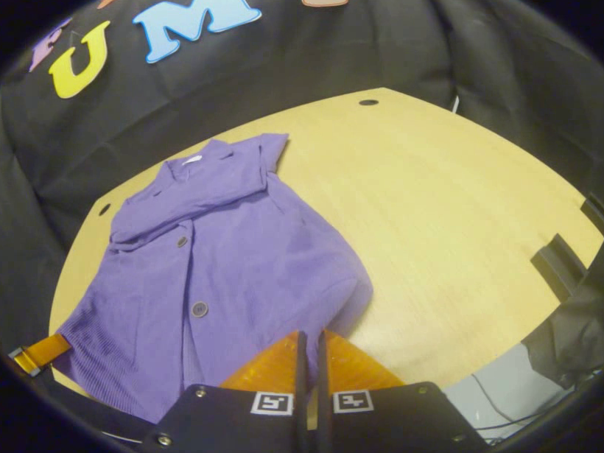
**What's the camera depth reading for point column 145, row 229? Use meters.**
0.324

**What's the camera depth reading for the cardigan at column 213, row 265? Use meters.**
0.266

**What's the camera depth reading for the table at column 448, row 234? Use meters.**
0.224

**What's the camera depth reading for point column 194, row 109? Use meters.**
0.577

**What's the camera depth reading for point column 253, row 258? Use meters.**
0.257

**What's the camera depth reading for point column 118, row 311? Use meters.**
0.237

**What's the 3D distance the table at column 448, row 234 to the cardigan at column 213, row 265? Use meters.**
0.273

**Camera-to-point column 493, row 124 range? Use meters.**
0.495

